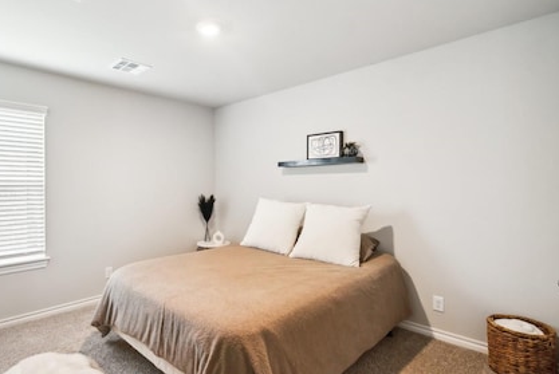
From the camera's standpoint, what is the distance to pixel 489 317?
8.54 feet

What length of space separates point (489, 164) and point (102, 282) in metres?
3.65

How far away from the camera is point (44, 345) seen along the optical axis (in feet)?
7.32

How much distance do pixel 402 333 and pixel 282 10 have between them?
8.97 feet

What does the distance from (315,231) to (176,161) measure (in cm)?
205

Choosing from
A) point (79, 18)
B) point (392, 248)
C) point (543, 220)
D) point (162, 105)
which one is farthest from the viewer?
point (162, 105)

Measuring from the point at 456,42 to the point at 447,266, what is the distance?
5.76ft

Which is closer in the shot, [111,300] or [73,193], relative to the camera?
[111,300]

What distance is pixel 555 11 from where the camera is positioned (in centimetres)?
248

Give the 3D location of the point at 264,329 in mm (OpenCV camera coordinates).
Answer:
(-88, 691, 1586)

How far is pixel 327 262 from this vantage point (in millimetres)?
2808

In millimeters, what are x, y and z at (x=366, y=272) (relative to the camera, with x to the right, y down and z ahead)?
(608, 639, 2574)

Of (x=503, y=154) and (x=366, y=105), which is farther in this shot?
(x=366, y=105)

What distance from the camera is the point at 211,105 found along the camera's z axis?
436cm

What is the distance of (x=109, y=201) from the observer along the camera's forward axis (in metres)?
3.27

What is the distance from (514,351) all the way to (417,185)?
127 cm

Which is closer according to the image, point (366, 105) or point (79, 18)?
point (79, 18)

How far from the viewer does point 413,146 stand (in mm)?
3022

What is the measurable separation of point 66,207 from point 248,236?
1.88m

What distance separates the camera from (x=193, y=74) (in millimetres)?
3131

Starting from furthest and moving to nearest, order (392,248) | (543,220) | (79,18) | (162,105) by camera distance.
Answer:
(162,105) > (392,248) > (543,220) > (79,18)

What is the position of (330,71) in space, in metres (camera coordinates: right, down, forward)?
(0.45, -1.13, 3.34)

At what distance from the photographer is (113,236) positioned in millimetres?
3314
